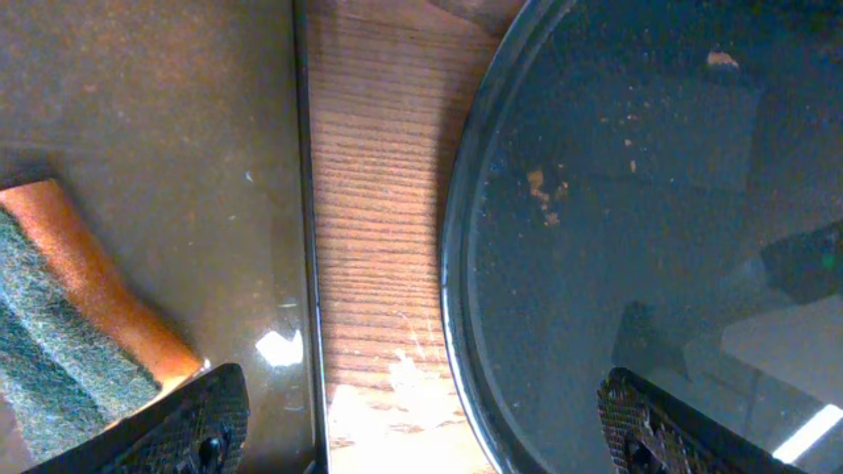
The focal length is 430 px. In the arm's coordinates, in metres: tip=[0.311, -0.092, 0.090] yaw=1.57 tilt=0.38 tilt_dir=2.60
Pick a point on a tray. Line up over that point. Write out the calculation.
Tray: pixel (459, 263)
Spot straight below the gripper: (377, 282)
Error right in the image ≈ 0.032 m
Error up in the image ≈ 0.012 m
Image right, in the arm's axes = (cos(yaw), sin(yaw)) = (cos(1.57), sin(1.57)) = (0.001, 1.000)
Image up, in the arm's axes = (-sin(yaw), cos(yaw)) = (-1.000, 0.001)
Move = error right × image right + error up × image up = 0.032 × (0.001, 1.000) + 0.012 × (-1.000, 0.001) = (-0.012, 0.032) m
Target = tip + move = (0.311, -0.092) + (-0.012, 0.032) = (0.299, -0.060) m
Distance to move = √((-0.012)² + 0.032²) = 0.034 m
Lined up already (within 0.02 m)? 0.034 ≥ 0.02, so no
